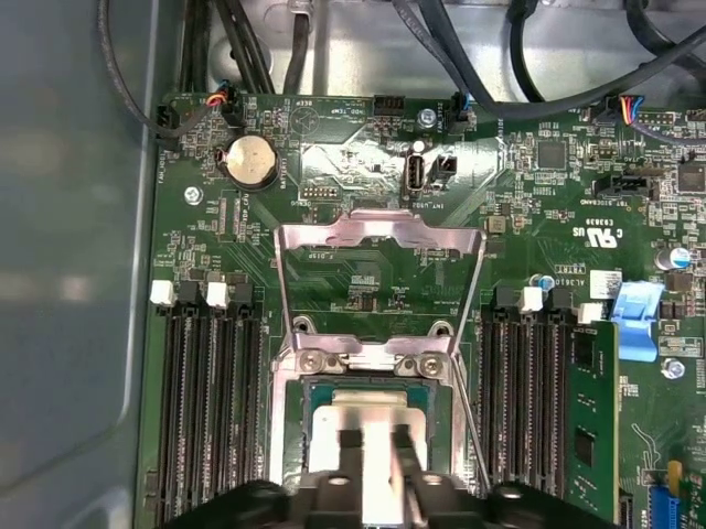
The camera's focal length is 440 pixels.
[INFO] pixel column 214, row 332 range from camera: 17.1 cm
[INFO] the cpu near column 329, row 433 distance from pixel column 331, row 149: 11.2 cm
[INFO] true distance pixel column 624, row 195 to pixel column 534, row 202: 3.7 cm
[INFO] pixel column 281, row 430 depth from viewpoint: 17.0 cm
